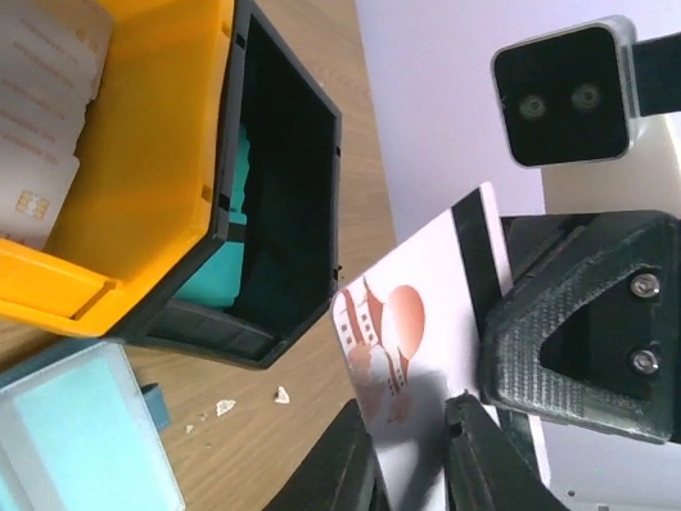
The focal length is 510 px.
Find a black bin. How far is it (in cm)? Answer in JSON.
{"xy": [273, 98], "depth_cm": 33.2}
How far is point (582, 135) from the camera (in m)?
0.162
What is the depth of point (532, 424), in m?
0.118
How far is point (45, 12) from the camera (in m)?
0.222
